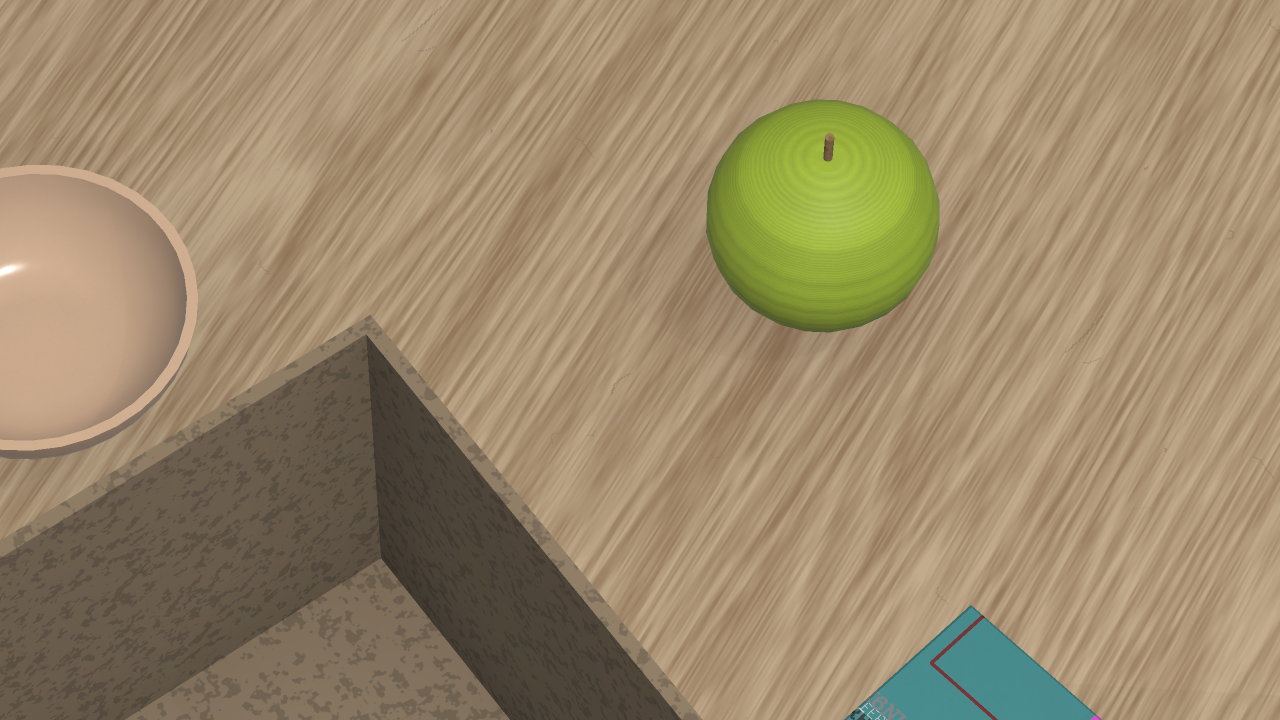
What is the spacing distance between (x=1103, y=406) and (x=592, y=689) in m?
0.20

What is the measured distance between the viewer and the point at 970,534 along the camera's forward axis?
1.29m

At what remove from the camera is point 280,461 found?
120.0 cm

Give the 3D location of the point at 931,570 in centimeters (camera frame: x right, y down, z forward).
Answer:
(7.8, 5.6, 128.3)

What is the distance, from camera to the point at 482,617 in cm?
122.5

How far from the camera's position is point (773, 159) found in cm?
128.2

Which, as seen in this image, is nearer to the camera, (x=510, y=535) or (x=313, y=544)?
(x=510, y=535)

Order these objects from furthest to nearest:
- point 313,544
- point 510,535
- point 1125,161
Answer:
point 1125,161 > point 313,544 > point 510,535

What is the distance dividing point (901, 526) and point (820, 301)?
0.212 feet

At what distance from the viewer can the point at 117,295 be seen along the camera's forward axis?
131.6cm

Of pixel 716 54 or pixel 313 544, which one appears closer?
pixel 313 544

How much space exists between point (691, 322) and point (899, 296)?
0.06 meters

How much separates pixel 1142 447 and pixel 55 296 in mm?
300

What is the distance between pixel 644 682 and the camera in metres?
1.14

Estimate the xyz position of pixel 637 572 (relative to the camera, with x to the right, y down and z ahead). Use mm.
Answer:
(-1, 57, 1281)

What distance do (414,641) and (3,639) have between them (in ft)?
0.43

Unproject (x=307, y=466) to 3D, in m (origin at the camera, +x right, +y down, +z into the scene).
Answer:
(-0.084, 0.027, 1.211)

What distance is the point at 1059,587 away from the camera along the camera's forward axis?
4.203 ft

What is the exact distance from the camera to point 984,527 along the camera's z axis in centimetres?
129.0

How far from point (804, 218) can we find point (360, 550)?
5.78 inches

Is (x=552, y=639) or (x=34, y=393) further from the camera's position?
(x=34, y=393)

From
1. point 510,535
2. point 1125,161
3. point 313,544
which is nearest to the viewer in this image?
point 510,535

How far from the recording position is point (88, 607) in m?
1.19
